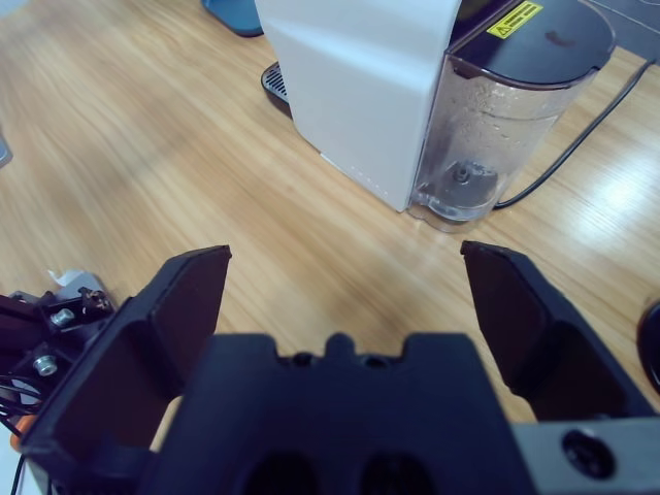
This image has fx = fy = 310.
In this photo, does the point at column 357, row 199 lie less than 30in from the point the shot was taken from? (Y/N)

Y

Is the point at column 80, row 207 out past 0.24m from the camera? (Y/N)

Y

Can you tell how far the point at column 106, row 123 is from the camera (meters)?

0.415m

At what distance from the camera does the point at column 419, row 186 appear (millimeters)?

285mm

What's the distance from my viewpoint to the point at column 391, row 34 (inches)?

7.4in

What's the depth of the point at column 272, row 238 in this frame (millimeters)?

324mm

